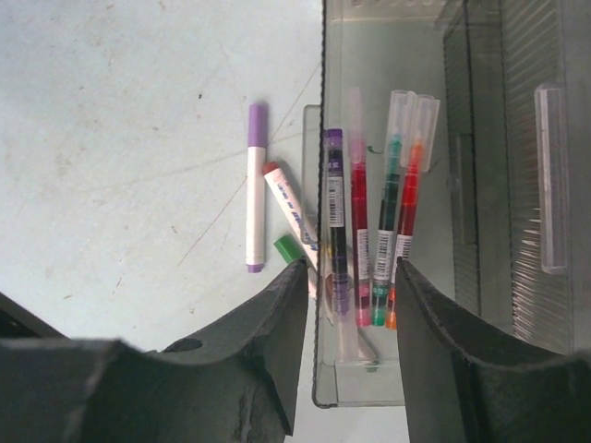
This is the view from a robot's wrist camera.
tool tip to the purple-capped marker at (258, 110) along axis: 16.2 cm
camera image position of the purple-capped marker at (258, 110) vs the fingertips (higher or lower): higher
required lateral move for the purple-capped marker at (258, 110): left
